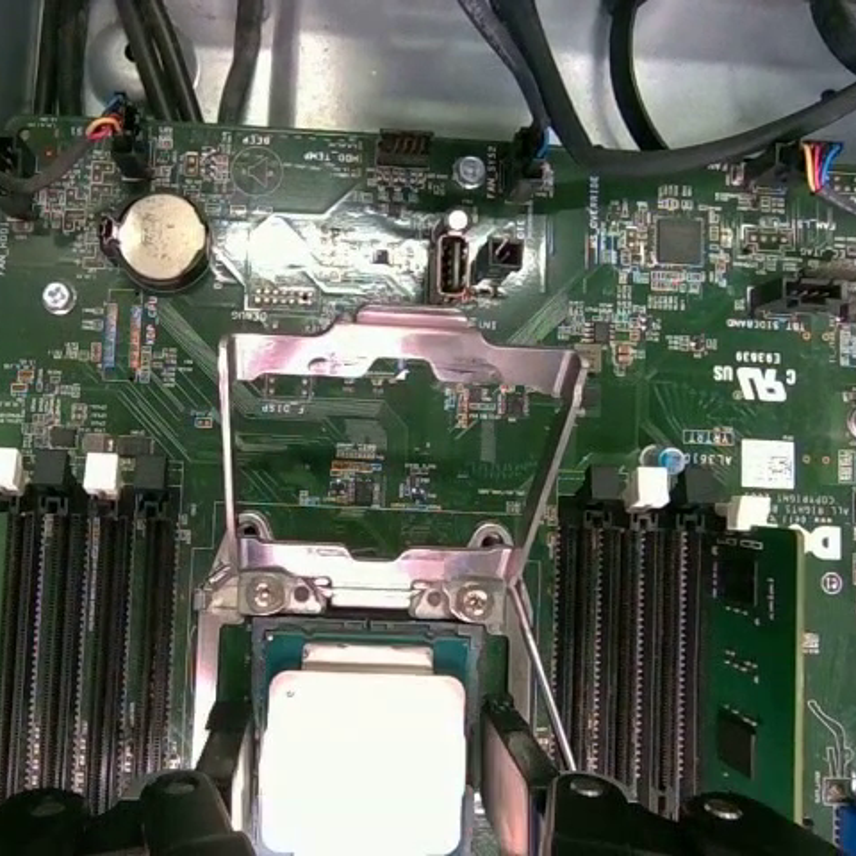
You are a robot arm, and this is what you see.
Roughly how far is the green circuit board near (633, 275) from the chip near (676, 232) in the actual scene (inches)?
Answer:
0.6 inches
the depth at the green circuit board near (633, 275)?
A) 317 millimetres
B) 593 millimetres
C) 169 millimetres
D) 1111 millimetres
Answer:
C
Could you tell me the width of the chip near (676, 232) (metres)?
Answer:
0.011 metres
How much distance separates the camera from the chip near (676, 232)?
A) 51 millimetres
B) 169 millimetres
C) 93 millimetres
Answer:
B
